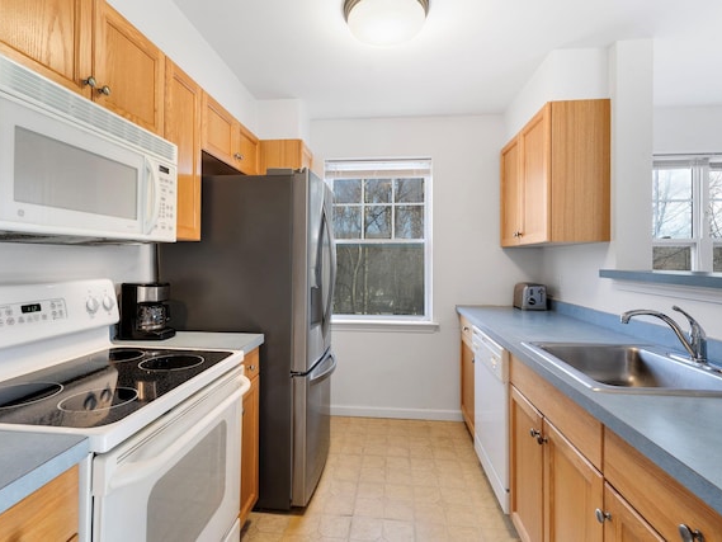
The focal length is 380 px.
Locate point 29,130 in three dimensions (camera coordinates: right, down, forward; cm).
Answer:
(-78, -33, 88)

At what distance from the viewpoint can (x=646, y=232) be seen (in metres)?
2.02

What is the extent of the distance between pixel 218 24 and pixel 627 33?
2124mm

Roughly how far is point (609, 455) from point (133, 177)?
1.58m

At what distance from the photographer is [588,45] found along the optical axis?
214cm

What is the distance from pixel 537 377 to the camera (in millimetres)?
1434

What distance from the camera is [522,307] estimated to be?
9.12 feet

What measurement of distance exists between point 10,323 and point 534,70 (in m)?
2.88

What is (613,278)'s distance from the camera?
2.00m

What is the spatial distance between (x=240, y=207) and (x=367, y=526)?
5.42 ft

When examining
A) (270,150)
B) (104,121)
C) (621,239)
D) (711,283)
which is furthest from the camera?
(270,150)

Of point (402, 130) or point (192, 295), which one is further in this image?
point (402, 130)

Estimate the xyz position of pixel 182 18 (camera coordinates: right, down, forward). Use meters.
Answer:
(-0.89, -1.25, 1.85)

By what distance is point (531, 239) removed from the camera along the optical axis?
2.40 m

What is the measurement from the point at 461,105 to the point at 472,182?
0.59m

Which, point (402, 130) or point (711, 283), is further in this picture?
point (402, 130)

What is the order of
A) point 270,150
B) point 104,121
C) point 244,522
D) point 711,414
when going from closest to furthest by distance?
1. point 711,414
2. point 104,121
3. point 244,522
4. point 270,150

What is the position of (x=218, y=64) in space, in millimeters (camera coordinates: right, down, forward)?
(-853, -1237, 2245)

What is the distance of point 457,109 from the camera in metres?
2.99

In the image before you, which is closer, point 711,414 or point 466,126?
point 711,414

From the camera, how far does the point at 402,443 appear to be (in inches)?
104

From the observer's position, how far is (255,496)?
1.80 metres

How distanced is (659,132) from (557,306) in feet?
5.47
